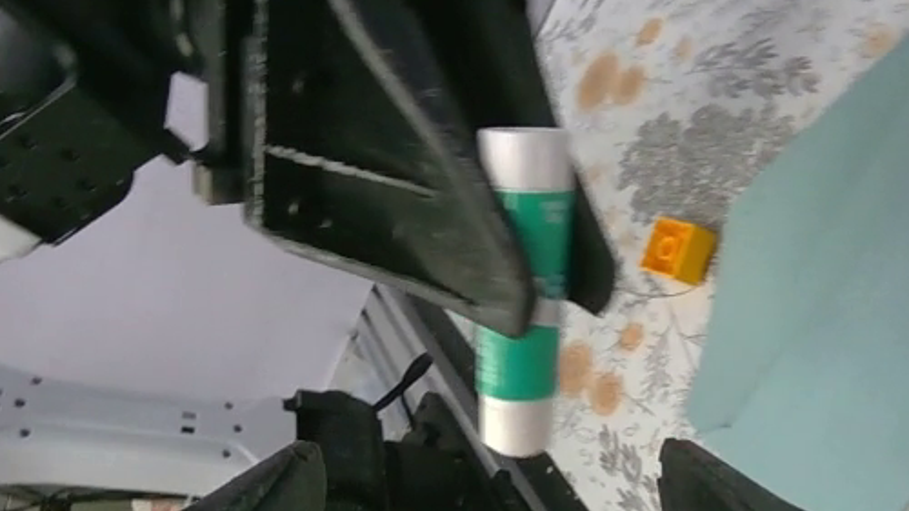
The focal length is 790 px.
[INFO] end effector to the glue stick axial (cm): 5
